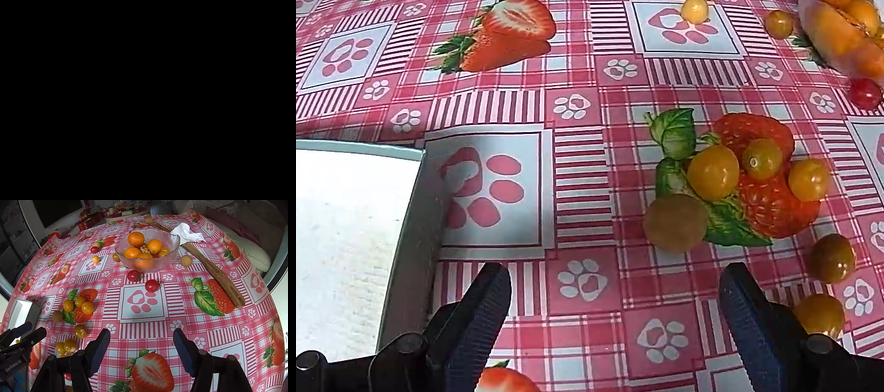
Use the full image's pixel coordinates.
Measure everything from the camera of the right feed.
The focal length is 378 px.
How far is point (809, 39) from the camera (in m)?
0.252
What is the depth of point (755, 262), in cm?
15.4
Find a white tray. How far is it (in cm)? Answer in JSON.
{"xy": [415, 216], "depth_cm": 12.3}
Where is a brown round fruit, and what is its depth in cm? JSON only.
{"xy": [675, 222], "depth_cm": 14.5}
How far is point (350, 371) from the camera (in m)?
0.063
